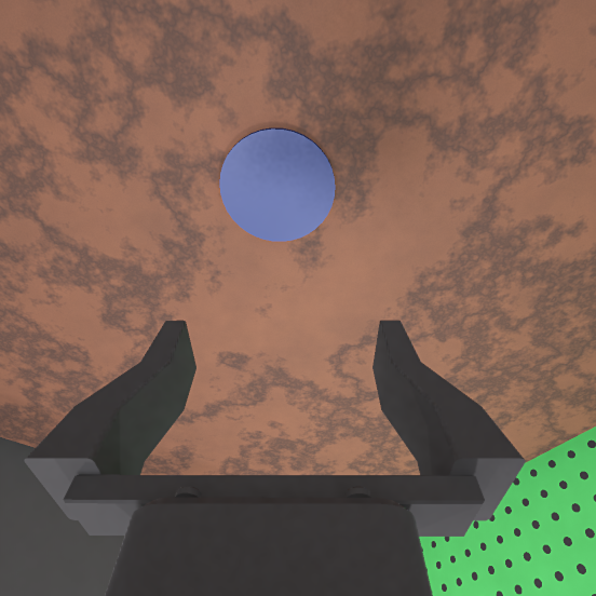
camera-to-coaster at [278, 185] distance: 28 centimeters
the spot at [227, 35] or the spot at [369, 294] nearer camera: The spot at [227, 35]
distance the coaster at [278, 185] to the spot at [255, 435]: 32 centimeters
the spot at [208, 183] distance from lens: 28 centimeters
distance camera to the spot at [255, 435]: 48 centimeters
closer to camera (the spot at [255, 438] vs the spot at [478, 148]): The spot at [478, 148]
